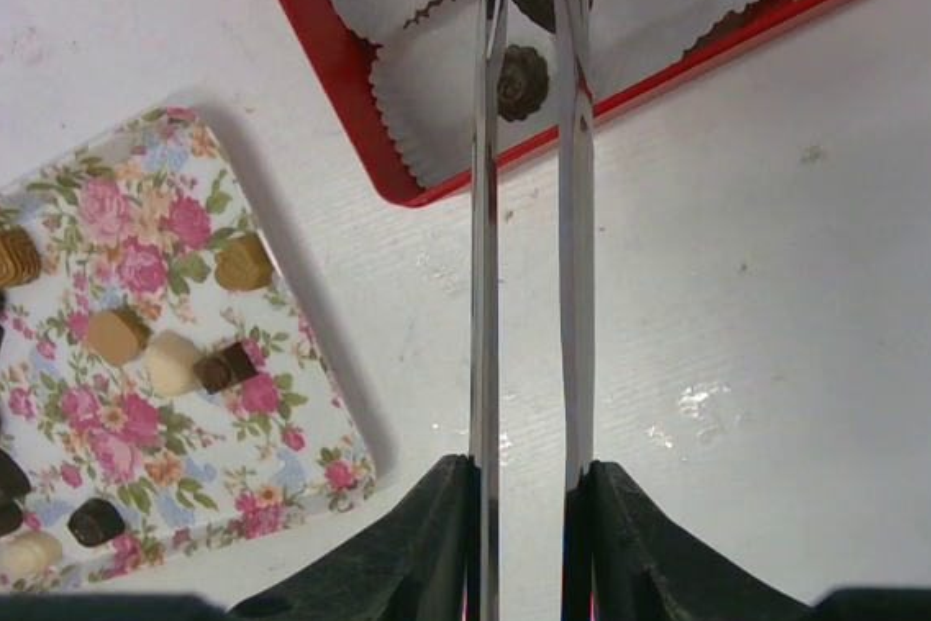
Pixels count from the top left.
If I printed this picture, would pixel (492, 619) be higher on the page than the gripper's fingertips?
No.

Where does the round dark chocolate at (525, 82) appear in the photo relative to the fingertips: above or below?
In the photo, the round dark chocolate at (525, 82) is above the fingertips.

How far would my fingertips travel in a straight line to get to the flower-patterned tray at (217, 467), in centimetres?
approx 30.9 cm

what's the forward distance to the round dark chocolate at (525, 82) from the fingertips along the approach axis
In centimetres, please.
19.2 cm or so.

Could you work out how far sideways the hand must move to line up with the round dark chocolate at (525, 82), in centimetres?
Close to 0.3 cm left.

